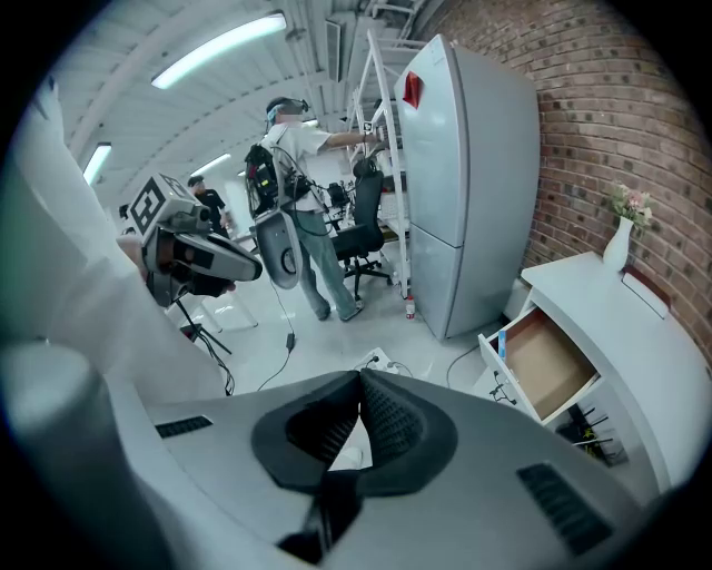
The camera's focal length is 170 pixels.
> Estimate the distance from the camera to the black swivel chair at <362, 232>.
Roughly 148.7 cm.
> Checking: how far is the spot at pixel <386, 202> from my camera right now?
Roughly 152.1 cm.
> How far away from the viewer does the spot at pixel <504, 188> sit?
Roughly 56.8 cm.
